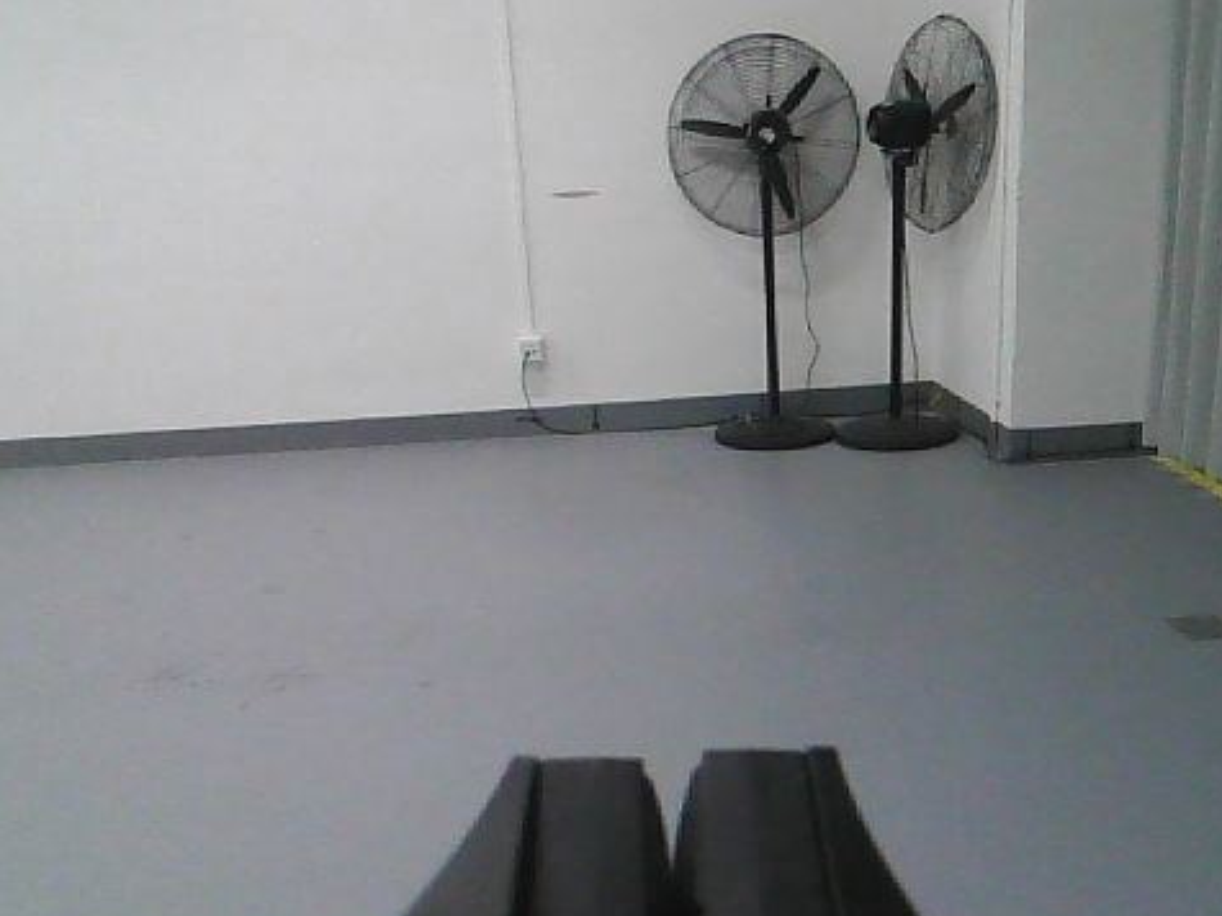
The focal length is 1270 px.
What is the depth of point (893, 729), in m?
2.163
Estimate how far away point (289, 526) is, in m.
3.491
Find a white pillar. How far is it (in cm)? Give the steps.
Position in the image: (1089, 189)
Opposite edges: (1007, 192), (1158, 192)
Size in the image = 1158 − 1007 = 151 px
Actual size ≈ 41.2 cm
Distance from the camera = focal length × actual size ÷ size in the image = 1270 × 41.2 ÷ 151 = 346.5 cm
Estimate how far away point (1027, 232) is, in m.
3.529
